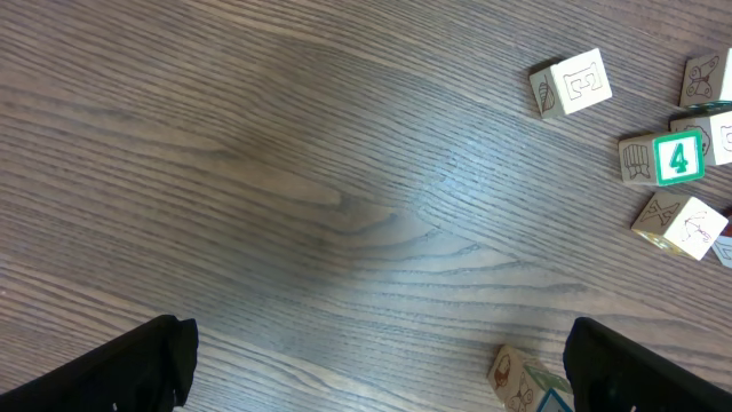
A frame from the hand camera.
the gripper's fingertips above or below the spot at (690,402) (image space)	above
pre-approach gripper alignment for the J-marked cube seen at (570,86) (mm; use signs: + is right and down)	[+119, -40]
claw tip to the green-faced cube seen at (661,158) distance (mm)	230
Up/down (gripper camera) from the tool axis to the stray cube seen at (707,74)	up
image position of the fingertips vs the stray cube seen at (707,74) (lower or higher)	lower
